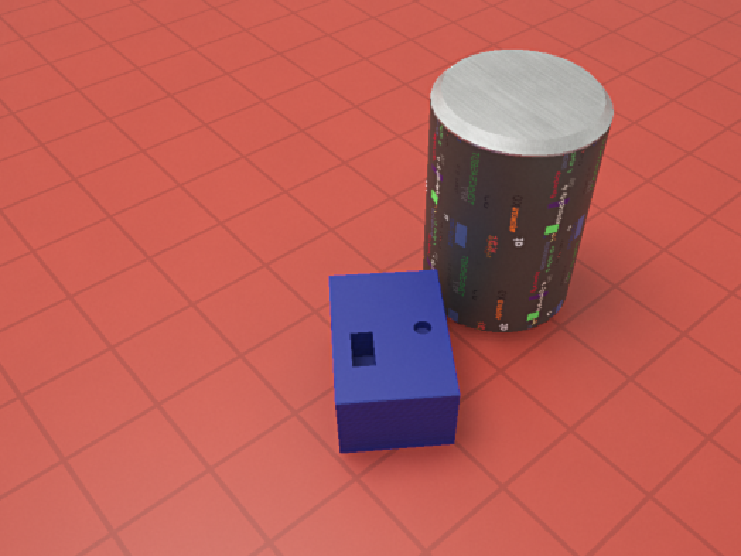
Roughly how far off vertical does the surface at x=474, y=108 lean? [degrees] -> Approximately 90 degrees
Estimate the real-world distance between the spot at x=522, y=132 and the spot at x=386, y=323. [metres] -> Approximately 0.09 m
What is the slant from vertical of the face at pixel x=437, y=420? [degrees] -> Approximately 0 degrees
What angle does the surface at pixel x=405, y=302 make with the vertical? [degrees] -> Approximately 90 degrees
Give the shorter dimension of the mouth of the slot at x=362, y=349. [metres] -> Approximately 0.01 m
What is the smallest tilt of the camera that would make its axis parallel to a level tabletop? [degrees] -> Approximately 45 degrees
